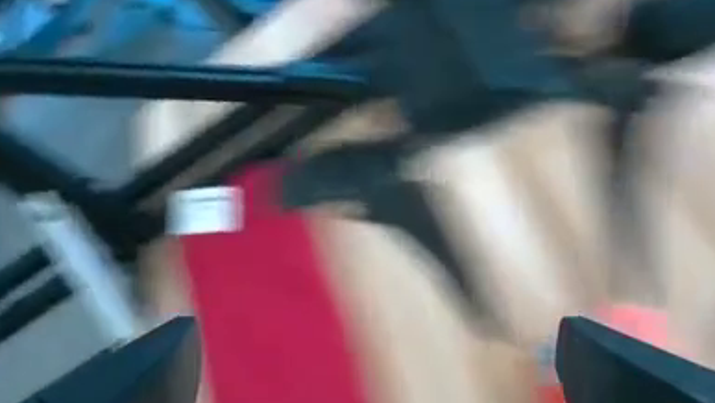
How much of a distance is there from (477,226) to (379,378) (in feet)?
0.392

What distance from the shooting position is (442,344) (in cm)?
36.8

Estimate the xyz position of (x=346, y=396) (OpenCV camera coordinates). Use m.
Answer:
(-0.007, 0.126, 0.380)

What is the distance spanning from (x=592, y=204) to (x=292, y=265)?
0.221 meters

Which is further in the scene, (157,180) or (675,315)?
(157,180)

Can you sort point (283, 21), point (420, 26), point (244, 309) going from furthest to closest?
1. point (283, 21)
2. point (244, 309)
3. point (420, 26)

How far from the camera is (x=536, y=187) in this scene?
0.397 metres

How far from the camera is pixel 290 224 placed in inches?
19.30

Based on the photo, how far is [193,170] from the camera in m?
0.528

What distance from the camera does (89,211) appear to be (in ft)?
1.518

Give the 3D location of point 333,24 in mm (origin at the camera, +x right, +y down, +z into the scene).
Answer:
(-24, -173, 604)

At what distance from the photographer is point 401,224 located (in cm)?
24.3

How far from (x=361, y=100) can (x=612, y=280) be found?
0.246 metres

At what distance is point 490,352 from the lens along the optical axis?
35.2cm

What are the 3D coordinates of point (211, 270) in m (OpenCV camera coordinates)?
(-0.125, 0.059, 0.508)

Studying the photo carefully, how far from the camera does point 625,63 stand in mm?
231

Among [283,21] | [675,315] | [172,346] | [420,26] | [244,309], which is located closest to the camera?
[172,346]

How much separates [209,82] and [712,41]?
337 millimetres

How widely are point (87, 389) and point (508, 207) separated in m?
0.355

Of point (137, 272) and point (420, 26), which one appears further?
point (137, 272)

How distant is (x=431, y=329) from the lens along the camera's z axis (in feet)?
1.237

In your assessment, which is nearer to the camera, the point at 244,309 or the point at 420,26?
the point at 420,26

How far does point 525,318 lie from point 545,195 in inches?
3.34
